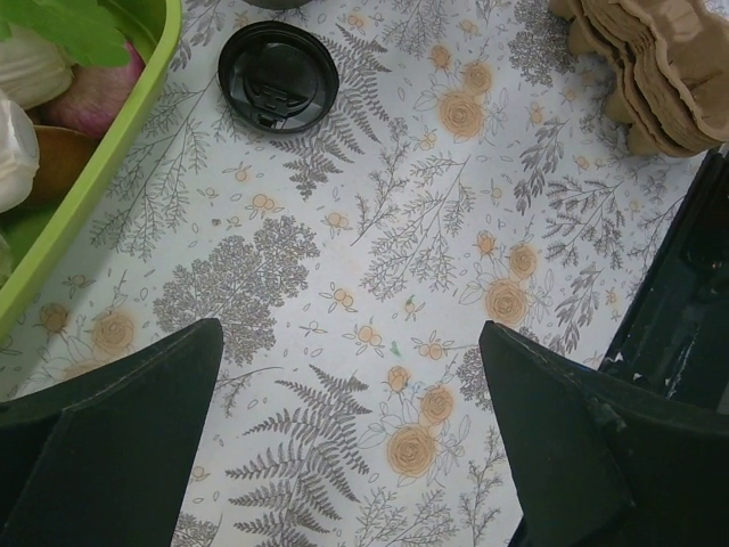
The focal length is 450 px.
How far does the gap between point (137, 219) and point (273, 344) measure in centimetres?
13.6

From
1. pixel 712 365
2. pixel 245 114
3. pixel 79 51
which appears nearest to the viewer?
pixel 79 51

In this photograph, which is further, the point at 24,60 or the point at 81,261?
the point at 81,261

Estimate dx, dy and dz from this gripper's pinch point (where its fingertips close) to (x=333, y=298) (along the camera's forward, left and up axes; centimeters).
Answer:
(20.2, 1.6, 0.2)

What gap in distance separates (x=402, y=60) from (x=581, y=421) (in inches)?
14.78

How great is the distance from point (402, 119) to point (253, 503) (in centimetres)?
32.6

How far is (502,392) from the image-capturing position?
129mm

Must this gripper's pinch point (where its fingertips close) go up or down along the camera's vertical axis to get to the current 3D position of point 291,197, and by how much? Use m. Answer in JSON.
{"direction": "up", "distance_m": 0.081}

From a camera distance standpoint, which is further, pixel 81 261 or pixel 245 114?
pixel 245 114

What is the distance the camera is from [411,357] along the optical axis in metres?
0.36

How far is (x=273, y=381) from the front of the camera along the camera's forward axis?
1.094ft

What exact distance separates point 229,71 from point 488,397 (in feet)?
1.10

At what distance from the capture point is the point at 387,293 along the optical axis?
36.2 cm

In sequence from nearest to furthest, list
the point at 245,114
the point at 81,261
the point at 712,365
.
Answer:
the point at 81,261
the point at 245,114
the point at 712,365

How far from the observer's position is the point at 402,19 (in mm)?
396

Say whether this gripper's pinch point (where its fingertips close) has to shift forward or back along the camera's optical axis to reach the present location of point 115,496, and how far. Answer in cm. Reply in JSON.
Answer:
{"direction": "back", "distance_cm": 6.4}

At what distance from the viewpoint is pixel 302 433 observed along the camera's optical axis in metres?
0.33

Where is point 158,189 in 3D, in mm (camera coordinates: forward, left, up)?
(330, 146, 65)

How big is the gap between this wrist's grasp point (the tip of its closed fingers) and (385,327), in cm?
21.2

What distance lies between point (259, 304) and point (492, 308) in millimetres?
195

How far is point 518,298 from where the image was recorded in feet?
1.28

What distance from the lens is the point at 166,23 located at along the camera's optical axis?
265mm

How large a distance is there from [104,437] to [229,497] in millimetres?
272

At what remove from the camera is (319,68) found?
14.27 inches

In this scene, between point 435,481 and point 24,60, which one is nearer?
point 24,60

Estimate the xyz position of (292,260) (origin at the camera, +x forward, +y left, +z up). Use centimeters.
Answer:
(34.7, 4.9, 1.3)

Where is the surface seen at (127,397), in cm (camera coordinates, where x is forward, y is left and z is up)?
(8.9, 4.6, -2.4)
